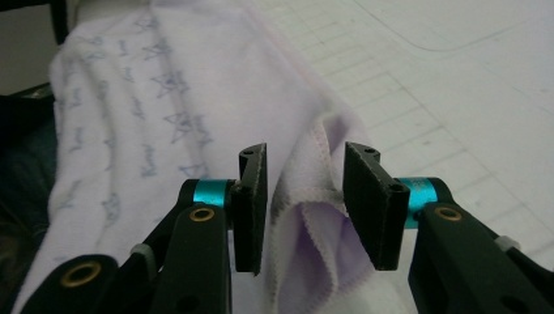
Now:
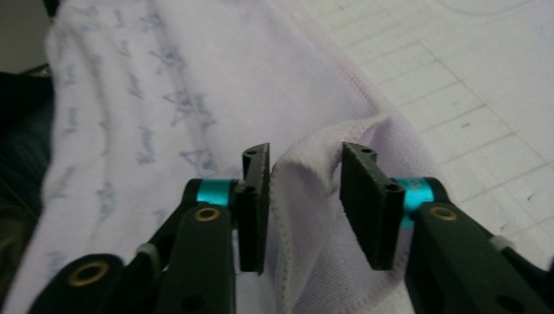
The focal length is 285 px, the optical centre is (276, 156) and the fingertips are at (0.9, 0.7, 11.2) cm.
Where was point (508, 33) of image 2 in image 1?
[461, 66]
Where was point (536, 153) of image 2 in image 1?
[482, 166]
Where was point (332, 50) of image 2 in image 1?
[313, 78]
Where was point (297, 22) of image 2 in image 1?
[285, 54]
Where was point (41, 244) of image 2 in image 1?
[49, 249]
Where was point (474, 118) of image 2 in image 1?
[434, 137]
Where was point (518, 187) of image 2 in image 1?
[468, 194]
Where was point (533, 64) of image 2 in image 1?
[481, 93]
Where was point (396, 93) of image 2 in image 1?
[369, 116]
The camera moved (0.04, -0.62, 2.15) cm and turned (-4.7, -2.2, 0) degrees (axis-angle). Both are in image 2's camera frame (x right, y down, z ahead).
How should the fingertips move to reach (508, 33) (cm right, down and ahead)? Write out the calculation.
Same point in image 1: (461, 66)
Lens distortion: small
Corrected for the turn = (461, 66) rotated by (4.7, 2.2, 0) degrees = (483, 37)
Shift in x = 483 - 508 = -25 px
Pixels from centre = 483 - 276 = 207 px
Depth = (focal length · move right - pixels from centre · move ahead) / shift = (285 · 0.04 - 207 · 2.15) / (-25) = (11.4 - 445.05) / (-25) = -433.65 / (-25) = 17.3 cm
Right of the camera ≈ 14.2 cm
Down from the camera ≈ -7.6 cm
From the fingertips = (right, down, depth) - fingertips = (14.2, -7.6, 17.3) - (0.9, 0.7, 11.2) = (13.3, -8.3, 6.1) cm
If I closed now, would that point be between the fingertips? no
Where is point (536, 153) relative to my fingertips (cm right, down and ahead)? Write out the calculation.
Same point in image 1: (482, 166)
Lens distortion: small
Corrected for the turn = (482, 166) rotated by (4.7, 2.2, 0) degrees = (499, 143)
Shift in x = 499 - 536 = -37 px
Pixels from centre = 499 - 276 = 223 px
Depth = (focal length · move right - pixels from centre · move ahead) / shift = (285 · 0.04 - 223 · 2.15) / (-37) = (11.4 - 479.45) / (-37) = -468.05 / (-37) = 12.7 cm
Right of the camera = (x - centre x) · depth / focal length = (536 - 276) · 12.7 / 285 = 11.6 cm
Down from the camera = (y - centre y) · depth / focal length = (153 - 156) · 12.7 / 285 = -0.1 cm
From the fingertips = (right, down, depth) - fingertips = (11.6, -0.1, 12.7) - (0.9, 0.7, 11.2) = (10.7, -0.8, 1.5) cm
If I closed now, would that point be between the fingertips? no
